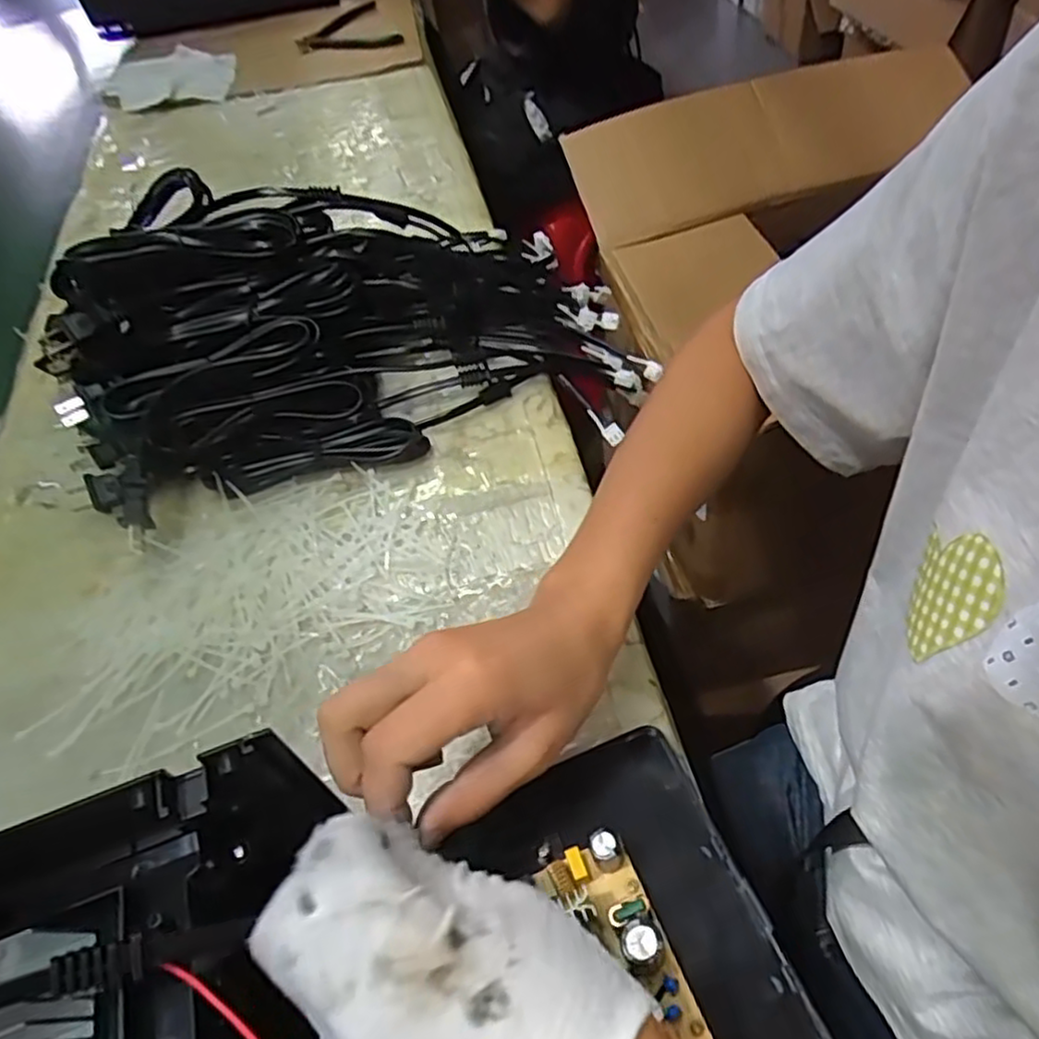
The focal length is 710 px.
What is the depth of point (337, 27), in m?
0.96
